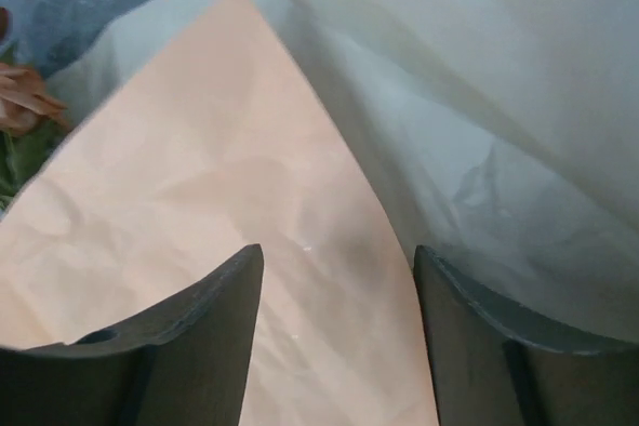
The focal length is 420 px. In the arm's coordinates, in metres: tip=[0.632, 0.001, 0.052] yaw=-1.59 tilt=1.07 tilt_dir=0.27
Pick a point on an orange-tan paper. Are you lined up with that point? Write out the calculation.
Orange-tan paper: pixel (217, 154)
Spot straight below the gripper: (357, 256)
Error right in the picture ~ -0.063 m
Error up in the picture ~ 0.045 m
Picture right, in the arm's axes = (cos(yaw), sin(yaw)) = (cos(-1.59), sin(-1.59)) = (-0.019, -1.000)
Picture up, in the arm's axes = (-sin(yaw), cos(yaw)) = (1.000, -0.019)
Move = error right * picture right + error up * picture up = -0.063 * (-0.019, -1.000) + 0.045 * (1.000, -0.019) = (0.046, 0.062) m
Goal = tip + move = (0.632, 0.001) + (0.046, 0.062) = (0.678, 0.063) m
Distance to move = sqrt(0.046**2 + 0.062**2) = 0.077 m
Lined up (within 0.02 m)? 0.077 >= 0.02, so no
